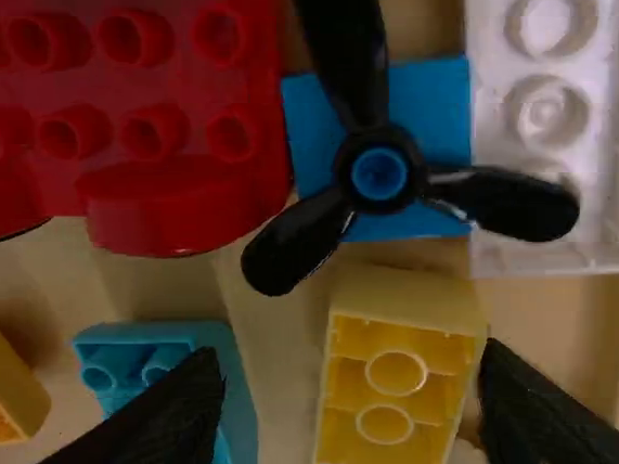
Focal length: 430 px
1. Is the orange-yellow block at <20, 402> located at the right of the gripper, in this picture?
No.
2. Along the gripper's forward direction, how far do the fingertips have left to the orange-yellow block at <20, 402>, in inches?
Something like 0.3 in.
